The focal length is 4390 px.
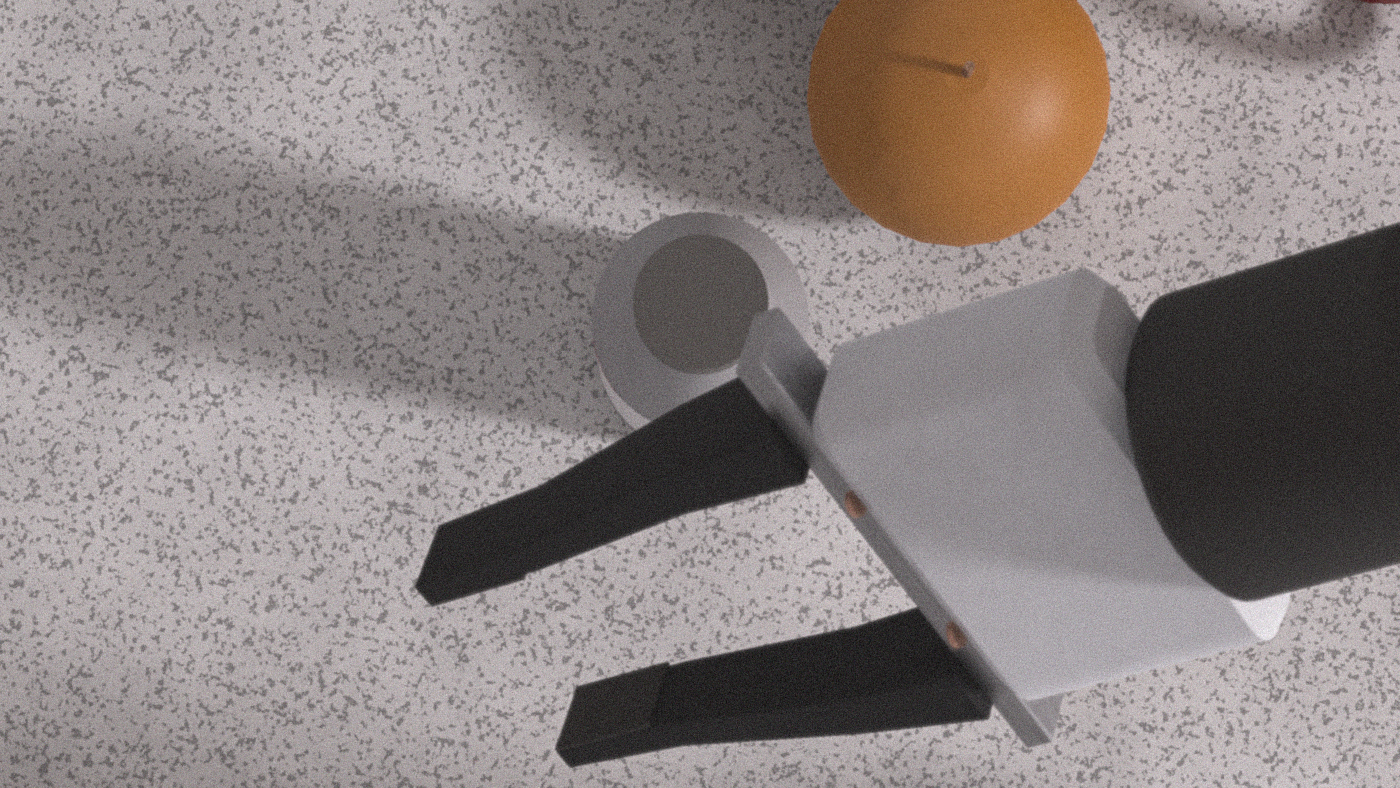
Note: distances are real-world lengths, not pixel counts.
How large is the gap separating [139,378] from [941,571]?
39.1 centimetres

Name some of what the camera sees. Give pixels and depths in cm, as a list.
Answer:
- bottle (686,309): 96.7 cm

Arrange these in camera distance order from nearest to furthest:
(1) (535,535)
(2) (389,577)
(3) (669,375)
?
(1) (535,535), (3) (669,375), (2) (389,577)

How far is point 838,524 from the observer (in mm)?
1093

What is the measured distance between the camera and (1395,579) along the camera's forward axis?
43.02 inches

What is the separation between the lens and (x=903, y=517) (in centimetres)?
74.5

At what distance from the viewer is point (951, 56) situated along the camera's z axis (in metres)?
1.035

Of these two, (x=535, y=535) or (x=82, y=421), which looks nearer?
(x=535, y=535)

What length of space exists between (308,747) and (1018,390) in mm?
409

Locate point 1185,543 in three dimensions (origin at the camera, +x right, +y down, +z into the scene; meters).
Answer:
(0.079, 0.024, 0.713)

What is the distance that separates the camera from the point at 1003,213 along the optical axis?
41.31 inches

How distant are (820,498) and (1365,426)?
0.411 metres

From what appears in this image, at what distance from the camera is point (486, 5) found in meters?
1.104

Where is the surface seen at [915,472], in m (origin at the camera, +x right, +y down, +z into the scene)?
(0.036, 0.013, 0.737)

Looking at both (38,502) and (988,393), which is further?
(38,502)

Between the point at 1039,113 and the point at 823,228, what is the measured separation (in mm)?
83

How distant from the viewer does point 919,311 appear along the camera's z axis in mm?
1098

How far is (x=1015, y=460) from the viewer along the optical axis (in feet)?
2.392
